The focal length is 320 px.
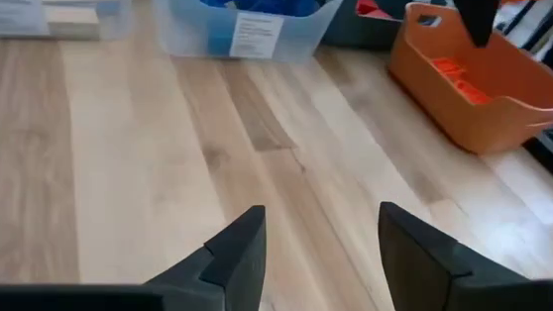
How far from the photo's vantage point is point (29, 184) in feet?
0.661

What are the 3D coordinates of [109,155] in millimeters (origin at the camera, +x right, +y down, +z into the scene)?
(-120, 0, 232)

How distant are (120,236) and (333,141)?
19.9 centimetres

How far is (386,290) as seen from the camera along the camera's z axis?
216 mm

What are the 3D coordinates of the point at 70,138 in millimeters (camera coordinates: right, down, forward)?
(-148, -12, 233)

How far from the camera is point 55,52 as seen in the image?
11.37 inches

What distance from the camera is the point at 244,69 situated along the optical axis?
350 mm

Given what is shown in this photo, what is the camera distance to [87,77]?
0.279m

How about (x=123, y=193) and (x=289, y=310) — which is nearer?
(x=289, y=310)

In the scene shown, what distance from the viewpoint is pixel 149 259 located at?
189mm

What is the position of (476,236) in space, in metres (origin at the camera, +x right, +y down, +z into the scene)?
(0.176, 0.071, 0.274)

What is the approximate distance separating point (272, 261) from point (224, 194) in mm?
60

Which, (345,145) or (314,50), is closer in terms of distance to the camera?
(345,145)

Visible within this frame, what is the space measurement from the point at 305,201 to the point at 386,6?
45.3 centimetres

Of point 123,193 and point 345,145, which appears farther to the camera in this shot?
point 345,145

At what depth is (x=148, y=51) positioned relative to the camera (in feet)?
1.069

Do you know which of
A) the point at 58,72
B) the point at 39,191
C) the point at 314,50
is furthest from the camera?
the point at 314,50

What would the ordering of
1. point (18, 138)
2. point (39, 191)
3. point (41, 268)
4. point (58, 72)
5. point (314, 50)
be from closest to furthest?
point (41, 268) → point (39, 191) → point (18, 138) → point (58, 72) → point (314, 50)

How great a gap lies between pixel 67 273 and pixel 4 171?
0.084 metres

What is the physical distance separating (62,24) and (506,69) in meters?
0.512

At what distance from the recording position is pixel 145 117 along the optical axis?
0.265m

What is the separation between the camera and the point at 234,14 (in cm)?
31.3

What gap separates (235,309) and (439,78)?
36.6cm
